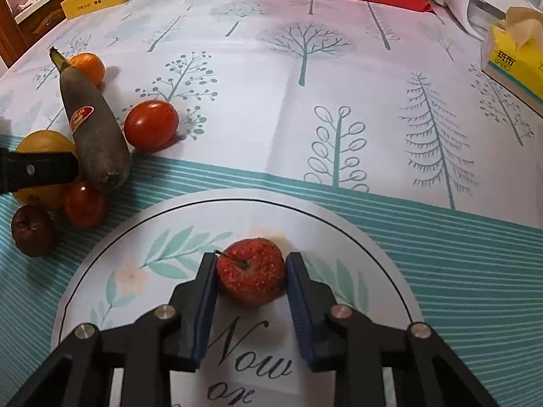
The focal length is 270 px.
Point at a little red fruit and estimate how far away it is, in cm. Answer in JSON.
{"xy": [251, 267], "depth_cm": 10.7}
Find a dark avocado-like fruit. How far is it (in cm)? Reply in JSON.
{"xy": [32, 223], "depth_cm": 12.1}
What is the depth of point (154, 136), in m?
0.16
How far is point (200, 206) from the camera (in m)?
0.15
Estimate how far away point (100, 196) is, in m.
0.14
